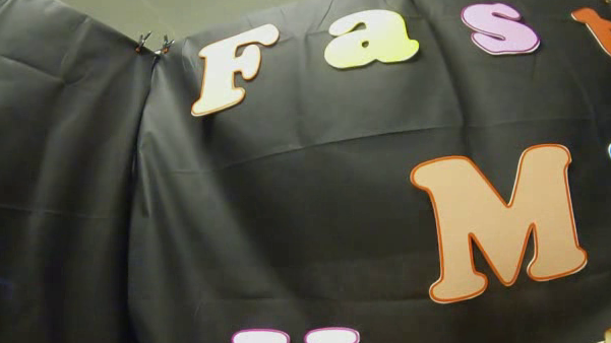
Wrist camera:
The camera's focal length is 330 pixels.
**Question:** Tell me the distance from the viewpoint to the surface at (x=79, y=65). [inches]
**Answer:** 28.9in

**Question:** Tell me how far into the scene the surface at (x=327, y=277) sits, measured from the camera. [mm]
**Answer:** 612mm

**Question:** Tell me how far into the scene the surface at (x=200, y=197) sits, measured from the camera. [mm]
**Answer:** 752mm

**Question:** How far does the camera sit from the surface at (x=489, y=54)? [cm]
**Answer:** 66.8cm

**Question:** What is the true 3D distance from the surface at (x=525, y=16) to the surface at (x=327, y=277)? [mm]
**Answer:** 966mm

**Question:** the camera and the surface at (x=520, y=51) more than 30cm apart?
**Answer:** yes

